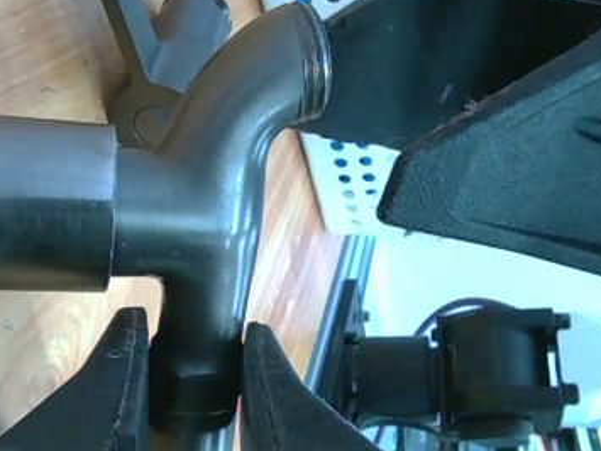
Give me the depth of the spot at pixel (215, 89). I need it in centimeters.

12.3 centimeters

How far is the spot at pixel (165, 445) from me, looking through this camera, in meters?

0.129 meters

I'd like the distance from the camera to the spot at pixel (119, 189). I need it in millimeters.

114 millimeters

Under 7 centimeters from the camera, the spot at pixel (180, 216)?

no

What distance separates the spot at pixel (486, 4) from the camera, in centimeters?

20.0 centimeters

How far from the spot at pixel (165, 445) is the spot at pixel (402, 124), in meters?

0.110 meters

